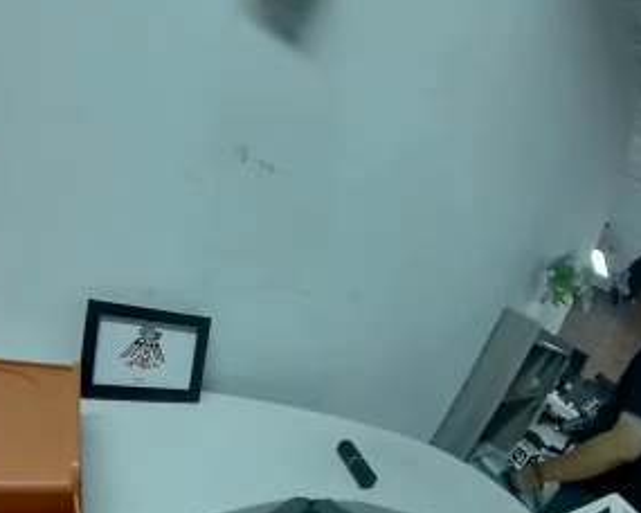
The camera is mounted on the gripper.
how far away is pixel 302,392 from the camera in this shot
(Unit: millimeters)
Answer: Approx. 593 millimeters
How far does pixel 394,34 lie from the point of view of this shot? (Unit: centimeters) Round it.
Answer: Approx. 49 centimeters
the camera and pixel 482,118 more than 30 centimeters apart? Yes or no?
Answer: Yes
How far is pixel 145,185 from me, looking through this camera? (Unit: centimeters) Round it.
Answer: Approx. 35 centimeters
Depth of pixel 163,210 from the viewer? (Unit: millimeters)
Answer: Approx. 373 millimeters
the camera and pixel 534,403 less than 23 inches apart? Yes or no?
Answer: No
